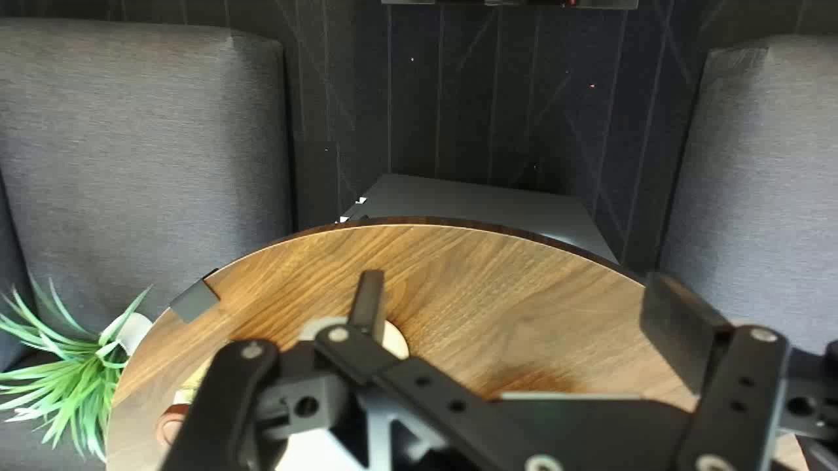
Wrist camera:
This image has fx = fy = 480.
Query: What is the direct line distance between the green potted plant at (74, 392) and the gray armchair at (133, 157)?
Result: 590 millimetres
